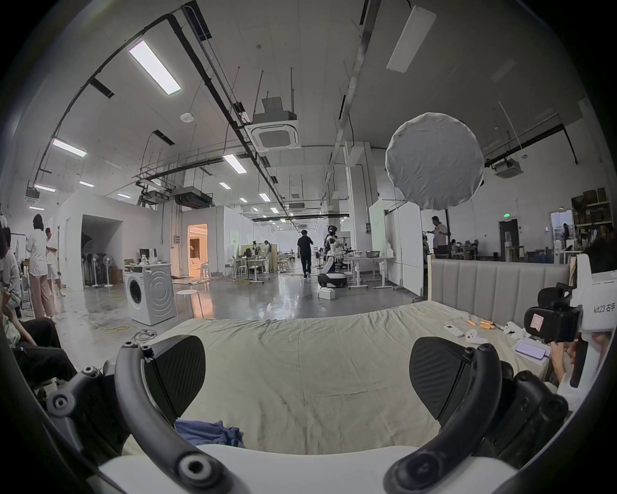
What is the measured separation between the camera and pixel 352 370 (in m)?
0.599

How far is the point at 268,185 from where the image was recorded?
25.428ft

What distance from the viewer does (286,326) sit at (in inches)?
43.71

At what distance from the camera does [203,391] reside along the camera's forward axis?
0.438 m

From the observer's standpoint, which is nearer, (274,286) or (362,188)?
(274,286)

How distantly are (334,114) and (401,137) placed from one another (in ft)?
16.224

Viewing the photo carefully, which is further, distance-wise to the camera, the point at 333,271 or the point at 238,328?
the point at 333,271

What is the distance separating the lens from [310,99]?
13.454ft

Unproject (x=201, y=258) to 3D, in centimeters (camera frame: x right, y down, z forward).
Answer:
(-462.3, 44.5, 698.7)

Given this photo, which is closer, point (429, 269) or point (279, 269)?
point (429, 269)

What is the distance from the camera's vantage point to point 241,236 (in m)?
7.716

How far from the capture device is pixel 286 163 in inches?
300.01

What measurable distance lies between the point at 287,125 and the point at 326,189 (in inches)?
205.12

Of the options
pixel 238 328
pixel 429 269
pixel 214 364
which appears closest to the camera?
pixel 214 364

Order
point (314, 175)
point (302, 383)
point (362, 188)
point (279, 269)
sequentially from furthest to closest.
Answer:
point (314, 175) → point (279, 269) → point (362, 188) → point (302, 383)

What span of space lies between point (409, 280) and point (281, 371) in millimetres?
3323

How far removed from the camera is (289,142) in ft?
11.369

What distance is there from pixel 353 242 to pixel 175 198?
703.4cm

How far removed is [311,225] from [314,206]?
1004 mm

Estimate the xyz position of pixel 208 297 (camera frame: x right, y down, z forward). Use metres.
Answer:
(-2.423, 1.194, 3.913)

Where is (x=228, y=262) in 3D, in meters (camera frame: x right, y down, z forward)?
(-3.216, 0.597, 6.889)

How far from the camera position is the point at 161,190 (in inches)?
221.79

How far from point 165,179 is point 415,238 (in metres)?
8.828
